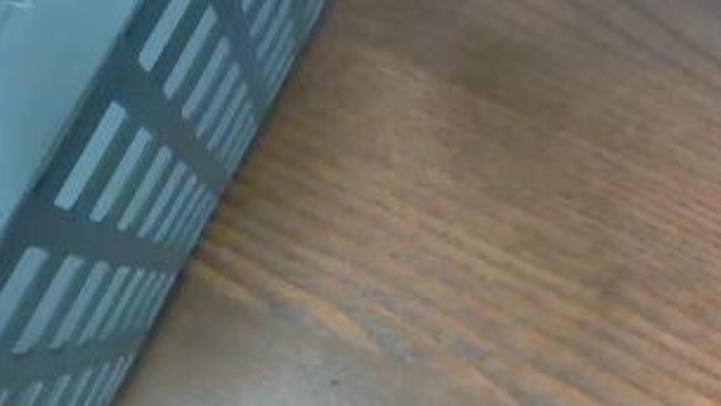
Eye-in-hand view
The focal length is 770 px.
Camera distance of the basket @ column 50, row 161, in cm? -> Roughly 16.3 centimetres.
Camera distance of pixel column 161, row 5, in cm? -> Roughly 18.3 centimetres.
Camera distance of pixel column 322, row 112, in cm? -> Roughly 40.0 centimetres.
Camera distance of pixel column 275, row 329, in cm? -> Roughly 38.2 centimetres.
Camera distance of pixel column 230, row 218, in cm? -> Roughly 39.2 centimetres.
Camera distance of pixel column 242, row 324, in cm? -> Roughly 38.3 centimetres.
